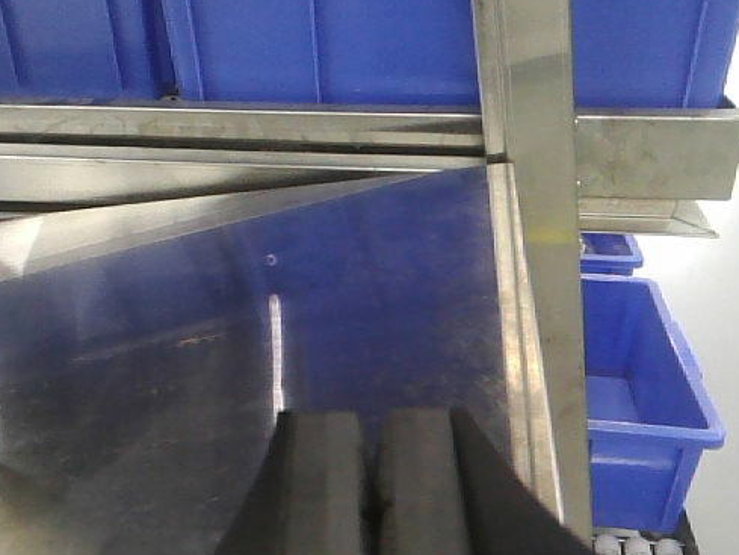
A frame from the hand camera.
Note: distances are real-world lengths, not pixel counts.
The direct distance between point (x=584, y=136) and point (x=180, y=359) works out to 37.9 cm.
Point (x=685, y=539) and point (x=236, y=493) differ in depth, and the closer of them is point (x=236, y=493).
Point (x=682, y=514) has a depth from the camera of 105.3 cm.
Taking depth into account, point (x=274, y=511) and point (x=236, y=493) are 23.1 cm apart.
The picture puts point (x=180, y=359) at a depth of 35.6 cm.
